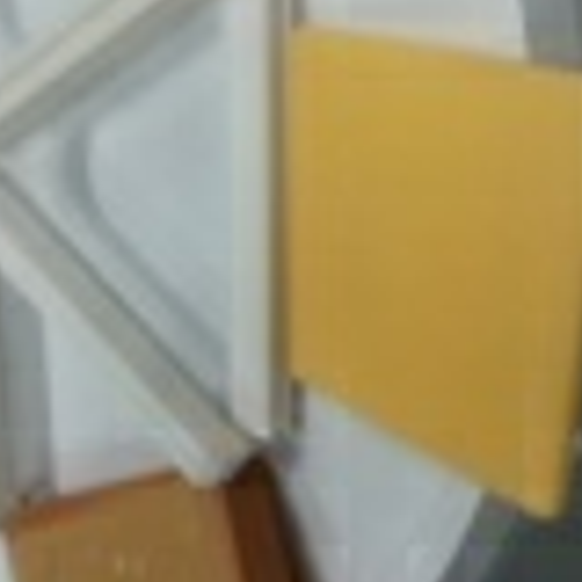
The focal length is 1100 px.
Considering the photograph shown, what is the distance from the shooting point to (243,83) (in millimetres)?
189

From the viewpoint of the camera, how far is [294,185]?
0.633ft

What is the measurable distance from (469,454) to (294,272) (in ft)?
0.159

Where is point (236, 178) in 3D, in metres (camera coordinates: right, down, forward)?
(-0.009, -0.019, 0.195)

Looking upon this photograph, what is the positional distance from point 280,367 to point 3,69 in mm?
76

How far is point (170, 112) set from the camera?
0.213 meters

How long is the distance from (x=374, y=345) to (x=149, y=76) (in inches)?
2.81

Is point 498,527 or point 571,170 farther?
point 498,527

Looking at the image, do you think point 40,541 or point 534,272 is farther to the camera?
point 40,541

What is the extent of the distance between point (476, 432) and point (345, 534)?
5.1cm

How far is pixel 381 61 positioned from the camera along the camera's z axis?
17.1 centimetres

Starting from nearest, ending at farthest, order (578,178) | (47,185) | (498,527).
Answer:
(578,178), (498,527), (47,185)

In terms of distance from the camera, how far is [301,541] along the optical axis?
217 mm

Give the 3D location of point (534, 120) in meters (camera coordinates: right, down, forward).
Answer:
(0.033, -0.023, 0.148)

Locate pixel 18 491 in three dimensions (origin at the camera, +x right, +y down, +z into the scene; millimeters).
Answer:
(-66, 48, 268)

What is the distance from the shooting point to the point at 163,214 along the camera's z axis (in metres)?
0.218

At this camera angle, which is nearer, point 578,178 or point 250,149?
point 578,178

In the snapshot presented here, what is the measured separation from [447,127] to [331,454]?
7.3 centimetres

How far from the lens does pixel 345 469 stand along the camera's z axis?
20.5cm

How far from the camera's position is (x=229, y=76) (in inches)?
7.81

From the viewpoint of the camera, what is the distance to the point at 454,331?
0.168 m

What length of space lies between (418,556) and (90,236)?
0.094 metres

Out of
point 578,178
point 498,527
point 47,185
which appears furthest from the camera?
point 47,185
